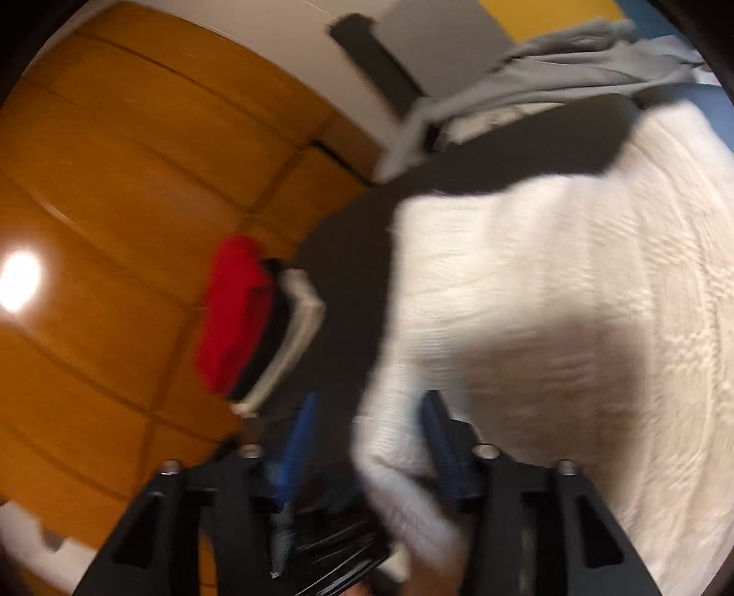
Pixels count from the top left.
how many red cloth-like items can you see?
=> just one
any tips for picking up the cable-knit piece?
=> Pinch a folded edge gently and lift slowly so the knit doesn't snag or stretch.
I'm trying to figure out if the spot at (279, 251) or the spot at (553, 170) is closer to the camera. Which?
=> the spot at (553, 170)
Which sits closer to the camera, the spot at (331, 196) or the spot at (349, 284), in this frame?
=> the spot at (349, 284)
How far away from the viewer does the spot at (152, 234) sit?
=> approximately 69 centimetres
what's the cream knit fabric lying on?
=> It's lying on a dark, nearly black surface.
